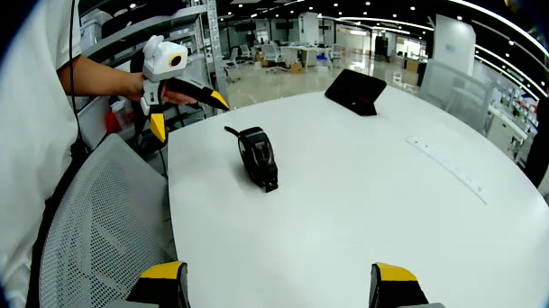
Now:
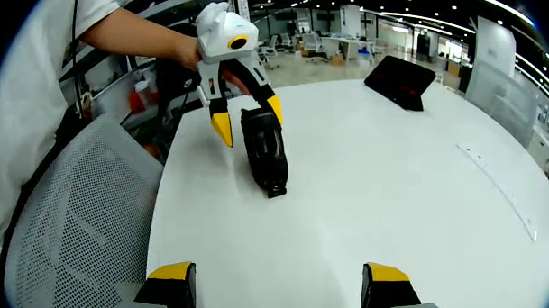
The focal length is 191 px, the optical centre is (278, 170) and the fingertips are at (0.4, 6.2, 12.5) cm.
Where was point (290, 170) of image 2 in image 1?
[278, 172]
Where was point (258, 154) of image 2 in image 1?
[257, 161]
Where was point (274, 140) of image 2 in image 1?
[267, 150]
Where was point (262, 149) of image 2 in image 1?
[261, 158]
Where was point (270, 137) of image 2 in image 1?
[265, 148]
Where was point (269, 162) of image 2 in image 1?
[264, 167]
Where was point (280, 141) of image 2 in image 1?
[271, 151]
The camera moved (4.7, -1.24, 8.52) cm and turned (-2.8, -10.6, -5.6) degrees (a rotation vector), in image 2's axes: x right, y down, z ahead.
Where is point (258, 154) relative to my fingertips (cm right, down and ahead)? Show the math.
Same point in image 1: (257, 161)
Lens distortion: small
With the camera's turn undone = (257, 161) rotated by (2.8, 10.6, 5.6) degrees = (294, 151)
Disparity in x = 294 - 258 = 36 px
Pixels from centre = 294 - 278 = 16 px
Depth = (focal length · move right - pixels from centre · move ahead) / disparity = (191 · 4.7 - 16 · 8.52) / 36 = (897.7 - 136.32) / 36 = 761.38 / 36 = 21.1 cm
Right of the camera = (x - centre x) · depth / focal length = (258 - 278) · 21.1 / 191 = -2.2 cm
Down from the camera = (y - centre y) · depth / focal length = (154 - 170) · 21.1 / 191 = -1.8 cm
From the fingertips = (right, down, depth) - fingertips = (-2.2, -1.8, 21.1) - (0.4, 6.2, 12.5) = (-2.6, -8.0, 8.6) cm
Would the fingertips close on that exact spot? no
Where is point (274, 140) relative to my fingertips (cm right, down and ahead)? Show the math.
Same point in image 1: (267, 150)
Lens distortion: small
With the camera's turn undone = (267, 150) rotated by (2.8, 10.6, 5.6) degrees = (305, 141)
Disparity in x = 305 - 274 = 31 px
Pixels from centre = 305 - 278 = 27 px
Depth = (focal length · move right - pixels from centre · move ahead) / disparity = (191 · 4.7 - 27 · 8.52) / 31 = (897.7 - 230.04) / 31 = 667.66 / 31 = 21.5 cm
Right of the camera = (x - centre x) · depth / focal length = (274 - 278) · 21.5 / 191 = -0.5 cm
Down from the camera = (y - centre y) · depth / focal length = (140 - 170) · 21.5 / 191 = -3.4 cm
From the fingertips = (right, down, depth) - fingertips = (-0.5, -3.4, 21.5) - (0.4, 6.2, 12.5) = (-0.9, -9.6, 9.0) cm
Would the fingertips close on that exact spot? no
